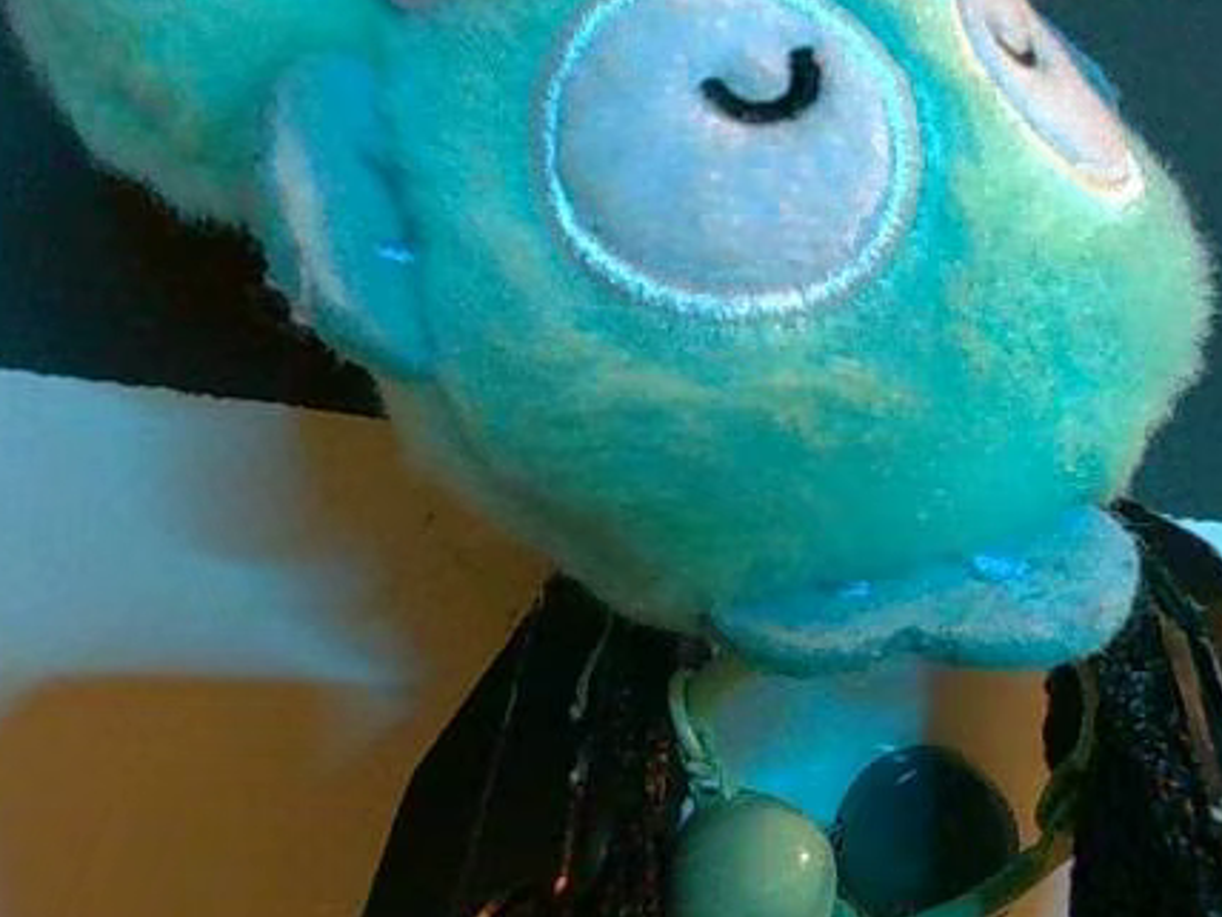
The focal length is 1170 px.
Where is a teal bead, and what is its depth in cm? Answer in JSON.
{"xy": [749, 884], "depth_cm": 8.8}
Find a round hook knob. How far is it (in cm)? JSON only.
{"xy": [926, 824], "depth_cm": 10.5}
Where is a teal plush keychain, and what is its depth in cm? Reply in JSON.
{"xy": [678, 201], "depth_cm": 6.8}
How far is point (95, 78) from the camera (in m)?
0.078
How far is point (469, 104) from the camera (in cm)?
6.9
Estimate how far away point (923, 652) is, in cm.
7.3
